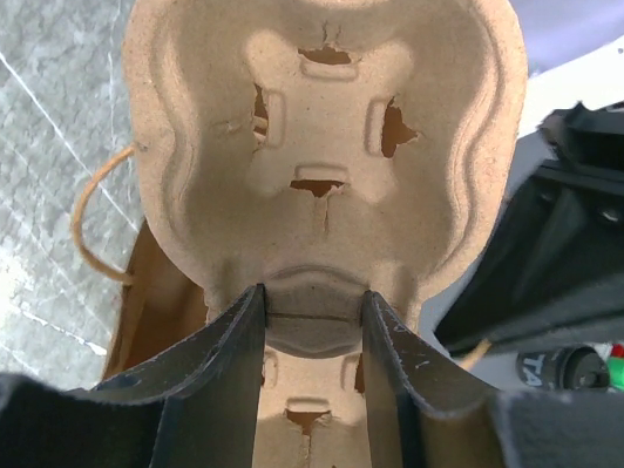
**Question:** How far back from the lens is the surface at (199, 381)?
**Answer:** approximately 7.5 cm

**Question:** Find the distance between the surface at (218, 343) and the camera.
**Answer:** approximately 9.6 cm

**Question:** Is it the case that the surface at (565, 386) is closer to the camera than the surface at (229, 297)? (Y/N)
**Answer:** N

**Question:** Range to the surface at (63, 65)?
**Answer:** approximately 45.8 cm

**Question:** I'm wondering how far the surface at (565, 386) is from the surface at (63, 65).
**Answer:** approximately 68.7 cm

**Question:** For this photo, is the surface at (604, 88) or the surface at (408, 62) closer to the camera?
**Answer:** the surface at (408, 62)

